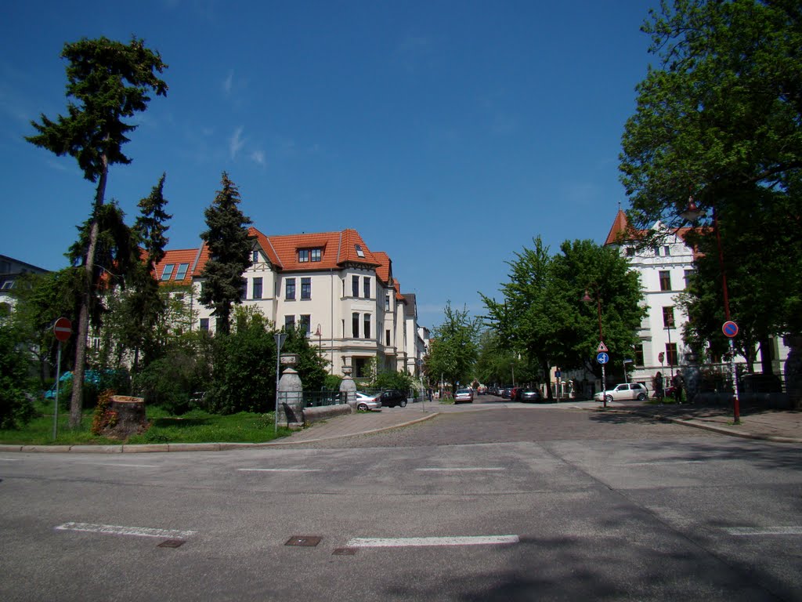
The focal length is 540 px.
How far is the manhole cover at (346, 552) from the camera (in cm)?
476.6
